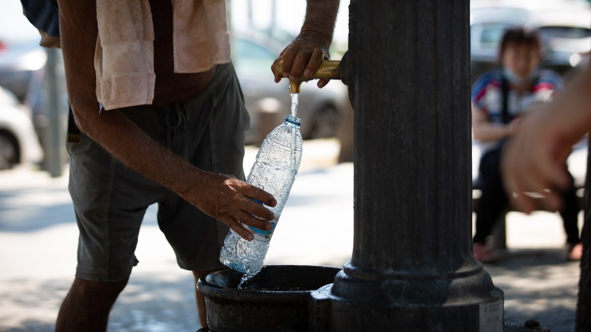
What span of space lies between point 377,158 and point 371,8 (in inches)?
16.5

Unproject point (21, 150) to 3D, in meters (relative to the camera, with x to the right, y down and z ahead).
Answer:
(-3.83, -0.21, 11.34)

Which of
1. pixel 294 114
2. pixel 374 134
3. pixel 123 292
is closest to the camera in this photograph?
pixel 374 134

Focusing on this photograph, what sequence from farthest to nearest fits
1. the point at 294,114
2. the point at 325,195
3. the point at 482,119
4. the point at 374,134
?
the point at 325,195 > the point at 482,119 > the point at 294,114 > the point at 374,134

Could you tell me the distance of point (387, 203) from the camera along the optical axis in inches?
88.3

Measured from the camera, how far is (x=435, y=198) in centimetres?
221

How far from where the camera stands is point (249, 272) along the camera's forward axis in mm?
2744

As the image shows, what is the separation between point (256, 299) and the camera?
2396mm

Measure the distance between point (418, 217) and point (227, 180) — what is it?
63 cm

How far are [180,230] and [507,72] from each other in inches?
141

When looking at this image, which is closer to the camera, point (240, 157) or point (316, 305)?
point (316, 305)

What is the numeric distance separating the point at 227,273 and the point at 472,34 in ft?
37.0

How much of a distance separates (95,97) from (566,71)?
42.8 ft

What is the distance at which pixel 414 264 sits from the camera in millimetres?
2230

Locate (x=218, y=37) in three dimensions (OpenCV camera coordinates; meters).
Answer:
(-0.26, -0.44, 2.74)

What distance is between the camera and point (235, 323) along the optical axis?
2.47 metres

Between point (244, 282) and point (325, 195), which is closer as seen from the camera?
point (244, 282)

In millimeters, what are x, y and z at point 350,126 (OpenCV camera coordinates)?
(775, -551, 11336)

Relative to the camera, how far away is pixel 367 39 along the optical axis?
2.27 m

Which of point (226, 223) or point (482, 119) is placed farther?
point (482, 119)

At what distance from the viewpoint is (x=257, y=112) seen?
12461mm

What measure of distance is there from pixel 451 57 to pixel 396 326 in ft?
2.46

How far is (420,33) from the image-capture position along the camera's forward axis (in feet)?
7.20
